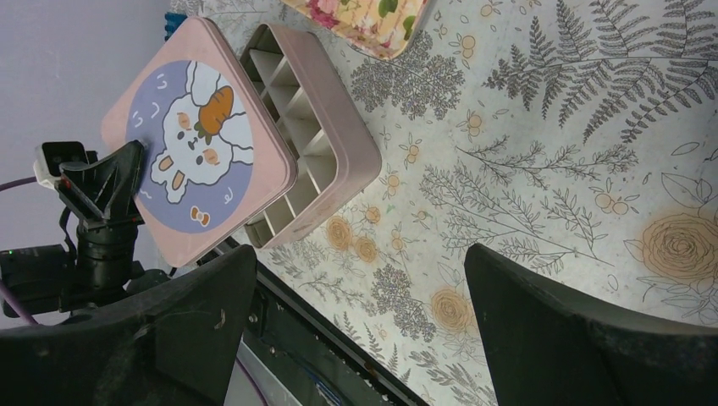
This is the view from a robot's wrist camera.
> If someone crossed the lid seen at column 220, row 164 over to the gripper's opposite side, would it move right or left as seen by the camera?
right
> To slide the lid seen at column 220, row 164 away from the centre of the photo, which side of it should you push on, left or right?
right
